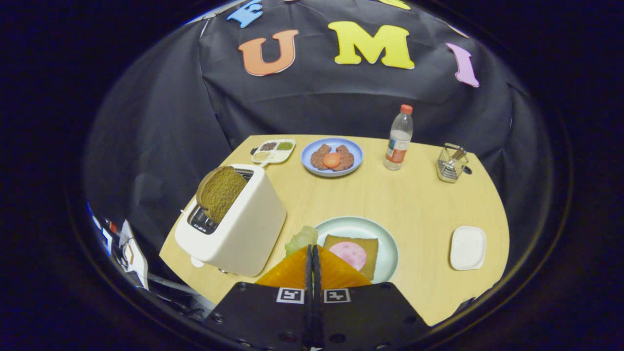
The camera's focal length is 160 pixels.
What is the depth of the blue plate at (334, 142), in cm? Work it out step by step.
Actual size ≈ 20.9 cm
Opposite edges: (301, 157), (362, 157)
Size in pixels = 362 - 301 = 61 px
Depth = focal length * actual size / size in pixels = 160 * 20.9 / 61 = 54.8 cm
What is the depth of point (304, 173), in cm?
49.8
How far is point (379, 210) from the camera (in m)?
0.365
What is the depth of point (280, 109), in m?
0.725
